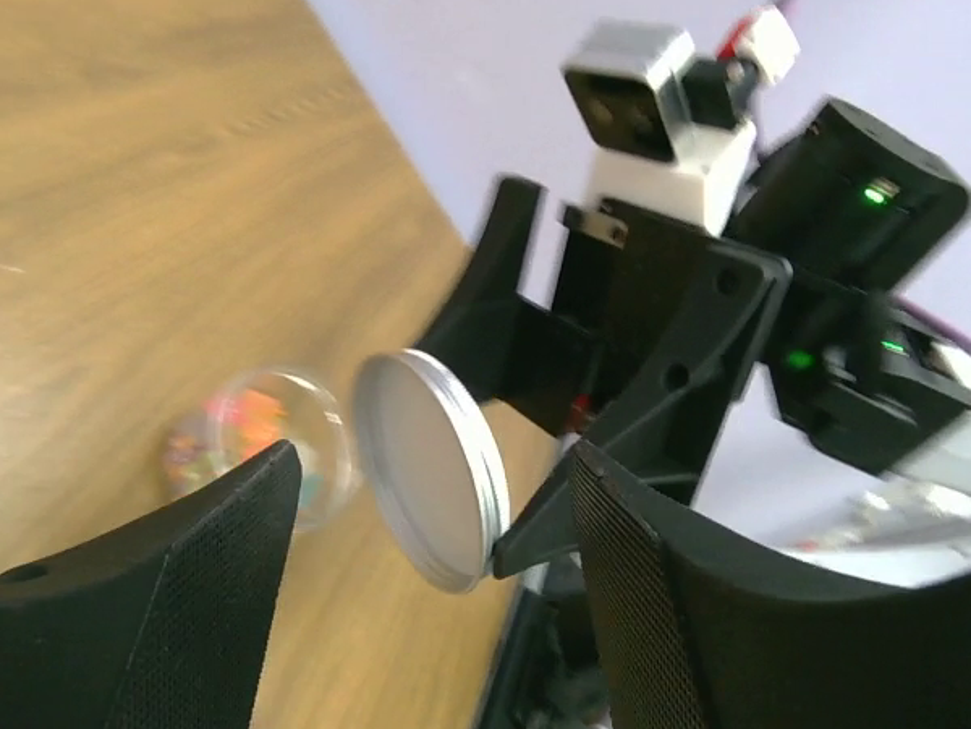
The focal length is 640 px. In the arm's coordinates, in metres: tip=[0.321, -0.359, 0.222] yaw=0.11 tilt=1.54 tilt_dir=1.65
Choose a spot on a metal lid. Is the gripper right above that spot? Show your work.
Metal lid: pixel (432, 465)
Where the gripper would land: (62, 619)
Gap right in the image ≈ 0.034 m
Gap up in the image ≈ 0.021 m
Image right, in the arm's axes = (cos(yaw), sin(yaw)) = (cos(0.11), sin(0.11)) = (0.994, 0.110)
Image up, in the arm's axes = (-sin(yaw), cos(yaw)) = (-0.110, 0.994)
Move = gap right · image right + gap up · image up = 0.034 · (0.994, 0.110) + 0.021 · (-0.110, 0.994) = (0.031, 0.025) m
Target = tip + move = (0.321, -0.359) + (0.031, 0.025) = (0.352, -0.334) m
Distance to move = √(0.031² + 0.025²) = 0.040 m
Lined up (within 0.02 m)? 0.040 ≥ 0.02, so no
